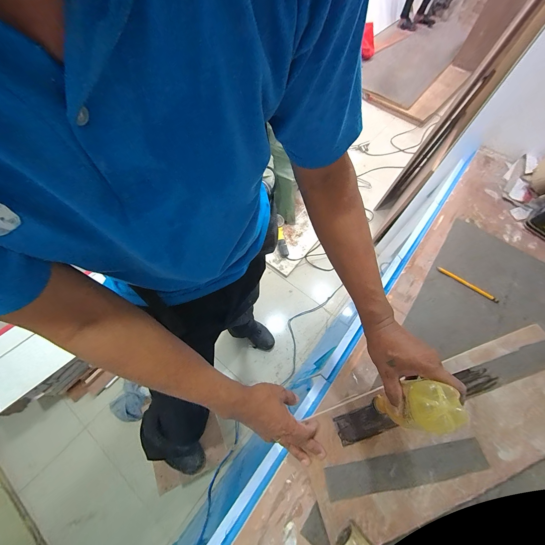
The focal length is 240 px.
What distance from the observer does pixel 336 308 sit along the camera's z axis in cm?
141.4

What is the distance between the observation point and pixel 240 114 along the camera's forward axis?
0.196 meters

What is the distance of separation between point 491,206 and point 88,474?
1.954 m

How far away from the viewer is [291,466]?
16.82 inches

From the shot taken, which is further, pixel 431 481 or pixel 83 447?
pixel 83 447

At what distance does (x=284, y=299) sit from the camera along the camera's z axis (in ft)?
4.745

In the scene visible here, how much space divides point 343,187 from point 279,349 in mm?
1108

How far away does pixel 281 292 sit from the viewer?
1464 millimetres

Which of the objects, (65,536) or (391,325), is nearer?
(391,325)

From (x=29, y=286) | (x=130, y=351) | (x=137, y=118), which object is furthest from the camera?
(x=130, y=351)

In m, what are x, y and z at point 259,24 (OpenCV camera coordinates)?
(-0.008, -0.156, 0.149)

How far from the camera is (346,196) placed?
344 millimetres

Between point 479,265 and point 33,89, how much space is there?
86.8 centimetres

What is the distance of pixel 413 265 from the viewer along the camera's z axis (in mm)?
632

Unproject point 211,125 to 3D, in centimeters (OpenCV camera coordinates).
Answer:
(-4.9, -11.9, 19.2)

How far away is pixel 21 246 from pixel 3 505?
1.462m

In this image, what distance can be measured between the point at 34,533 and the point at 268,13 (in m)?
1.695

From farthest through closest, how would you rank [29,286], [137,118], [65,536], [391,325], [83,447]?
[83,447] → [65,536] → [391,325] → [29,286] → [137,118]

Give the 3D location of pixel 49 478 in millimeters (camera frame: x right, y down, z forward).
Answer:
(-1013, 937, 1076)

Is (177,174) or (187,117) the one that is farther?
(177,174)

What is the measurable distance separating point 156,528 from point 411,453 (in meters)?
1.137

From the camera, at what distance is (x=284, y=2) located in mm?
145

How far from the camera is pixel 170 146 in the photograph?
18.9cm
